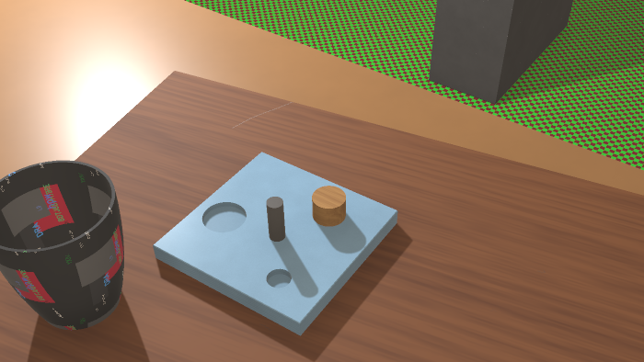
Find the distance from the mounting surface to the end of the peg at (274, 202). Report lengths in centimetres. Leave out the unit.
3

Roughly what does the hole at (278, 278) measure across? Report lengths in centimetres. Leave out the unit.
2

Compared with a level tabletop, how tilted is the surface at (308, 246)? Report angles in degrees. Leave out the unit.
0

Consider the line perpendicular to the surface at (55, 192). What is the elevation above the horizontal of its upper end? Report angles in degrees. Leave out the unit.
4

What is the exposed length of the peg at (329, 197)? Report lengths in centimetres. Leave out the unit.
2

